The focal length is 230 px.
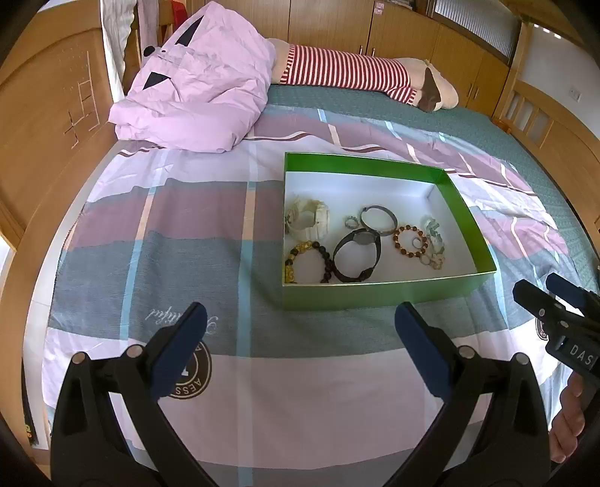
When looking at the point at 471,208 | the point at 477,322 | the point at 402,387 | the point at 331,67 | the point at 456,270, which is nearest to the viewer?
the point at 402,387

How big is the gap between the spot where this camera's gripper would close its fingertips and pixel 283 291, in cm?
8.0

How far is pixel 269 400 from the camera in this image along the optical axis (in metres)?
0.192

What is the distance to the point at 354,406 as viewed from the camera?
0.191 metres

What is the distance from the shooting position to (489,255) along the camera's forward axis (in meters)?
0.233

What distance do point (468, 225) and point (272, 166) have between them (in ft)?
1.144

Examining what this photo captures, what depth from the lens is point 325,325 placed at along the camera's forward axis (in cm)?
24.6

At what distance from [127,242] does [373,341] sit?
14.70 inches

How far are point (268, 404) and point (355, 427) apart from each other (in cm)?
9.6

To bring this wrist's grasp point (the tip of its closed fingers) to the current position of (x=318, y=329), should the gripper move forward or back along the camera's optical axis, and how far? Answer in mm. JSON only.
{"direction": "forward", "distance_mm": 113}

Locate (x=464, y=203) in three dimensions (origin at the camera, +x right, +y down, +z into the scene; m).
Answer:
(0.253, -0.055, 0.287)

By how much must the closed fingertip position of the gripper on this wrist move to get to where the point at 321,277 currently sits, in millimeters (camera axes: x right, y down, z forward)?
(27, 13, 151)

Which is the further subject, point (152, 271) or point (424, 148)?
point (424, 148)

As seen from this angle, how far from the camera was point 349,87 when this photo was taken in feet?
2.503

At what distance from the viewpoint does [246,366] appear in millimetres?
212

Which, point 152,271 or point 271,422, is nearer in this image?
point 271,422

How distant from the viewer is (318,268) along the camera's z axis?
289 mm

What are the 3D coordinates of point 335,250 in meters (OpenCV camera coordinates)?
(0.046, 0.015, 0.297)

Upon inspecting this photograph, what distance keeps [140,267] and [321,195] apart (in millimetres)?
293

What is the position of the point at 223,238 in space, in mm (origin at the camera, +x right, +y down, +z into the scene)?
(-106, -1, 307)

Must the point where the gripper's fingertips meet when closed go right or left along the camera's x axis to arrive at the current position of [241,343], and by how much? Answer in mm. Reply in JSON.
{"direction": "left", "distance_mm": 63}

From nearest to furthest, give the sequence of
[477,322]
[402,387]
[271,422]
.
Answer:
[271,422], [402,387], [477,322]

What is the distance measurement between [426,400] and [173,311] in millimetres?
320

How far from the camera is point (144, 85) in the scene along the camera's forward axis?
35.1 centimetres

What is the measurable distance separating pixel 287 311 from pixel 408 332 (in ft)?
0.585

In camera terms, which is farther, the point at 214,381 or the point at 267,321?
the point at 267,321

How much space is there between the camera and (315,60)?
2.223ft
